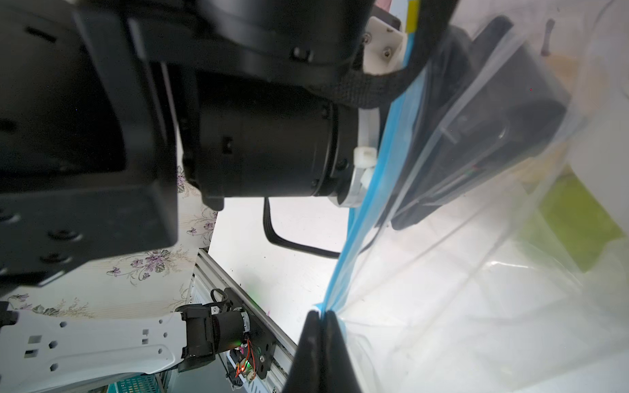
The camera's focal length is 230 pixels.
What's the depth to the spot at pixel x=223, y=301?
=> About 47.8 centimeters.
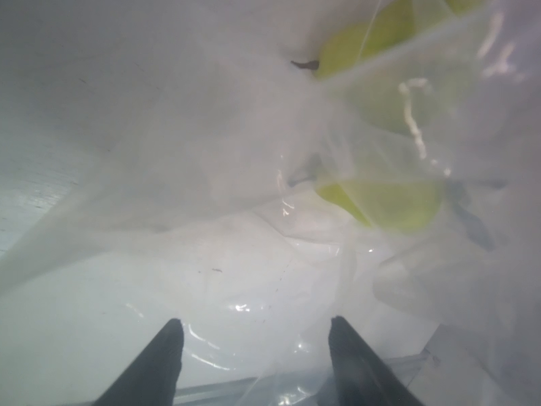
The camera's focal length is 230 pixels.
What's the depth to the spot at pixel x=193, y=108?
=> About 12.1 centimeters.
